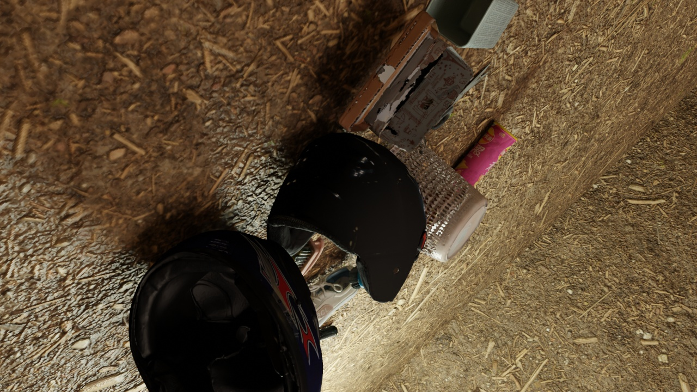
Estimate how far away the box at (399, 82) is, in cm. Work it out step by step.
Opposite edges: (430, 16), (346, 130)
Real size across the line of sight ≈ 21.3 cm
Size in pixels = √((430 − 346)² + (130 − 16)²) = 142 px
Focal length ≈ 500 px
Depth = focal length × real size / size in pixels = 500 × 21.3 / 142 = 75.0 cm
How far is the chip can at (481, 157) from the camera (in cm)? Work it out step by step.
Opposite edges: (506, 130), (464, 178)
Real size across the line of sight ≈ 15.9 cm
Size in pixels = √((506 − 464)² + (178 − 130)²) = 64 px
Depth = focal length × real size / size in pixels = 500 × 15.9 / 64 = 124.2 cm
